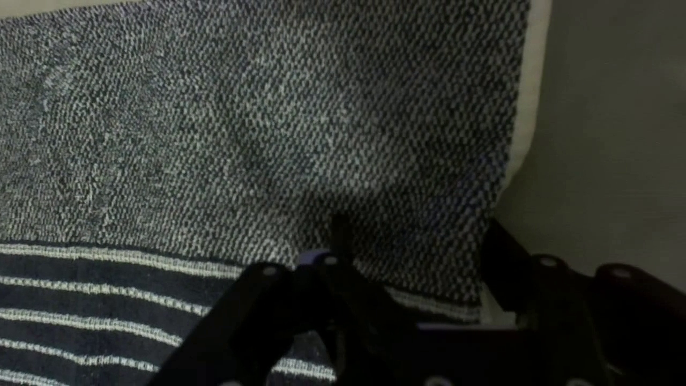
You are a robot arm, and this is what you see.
Operator: For this image, determine the depth of point (640, 81).
A) 290mm B) 160mm
Robot: B
Operator: Depth reading at point (469, 35)?
A) 98mm B) 162mm
Robot: B
Operator: Give me the difference in range between point (158, 40) and point (370, 130), the first being farther.
A) 7mm B) 33mm C) 16mm D) 69mm
Robot: B
Operator: Tell me how far into the scene point (305, 80) sits, measured from the camera.
A) 306mm B) 179mm
Robot: B
Operator: How much is the distance from point (300, 126) to point (158, 40)?
A) 64mm B) 44mm C) 135mm D) 93mm
Robot: D
